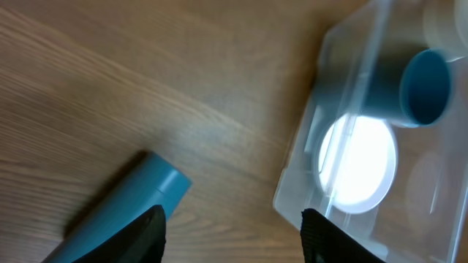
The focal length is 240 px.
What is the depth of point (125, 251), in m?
0.062
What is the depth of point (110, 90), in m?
0.314
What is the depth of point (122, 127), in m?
0.320
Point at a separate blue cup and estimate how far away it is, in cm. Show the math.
Position in the image: (421, 73)
Edges: (373, 75), (450, 98)
Size in pixels = √((450 − 373)² + (98 − 75)²) = 80 px
Physical size ≈ 9.9 cm
Distance = focal length × physical size ÷ size in pixels = 240 × 9.9 ÷ 80 = 29.7 cm
